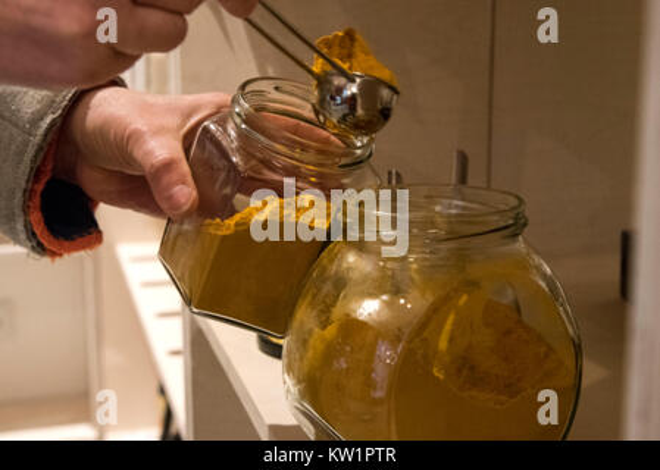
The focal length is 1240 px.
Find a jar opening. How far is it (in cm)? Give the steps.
Pixel: (437, 215)
Endpoints: (334, 209), (524, 213)
Apparent span = sqrt((524 - 334)^2 + (213 - 209)^2) = 190 px
Real span ≈ 7.7 cm
Distance = focal length * real span / apparent span = 1240 * 7.7 / 190 = 50.3 cm
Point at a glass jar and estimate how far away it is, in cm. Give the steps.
Pixel: (437, 331)
Endpoints: (284, 360), (566, 304)
Apparent span = sqrt((566 - 284)^2 + (360 - 304)^2) = 288 px
Real span ≈ 11.3 cm
Distance = focal length * real span / apparent span = 1240 * 11.3 / 288 = 48.7 cm
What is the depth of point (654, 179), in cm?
37.8
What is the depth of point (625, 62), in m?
0.608
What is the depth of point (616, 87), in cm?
61.4
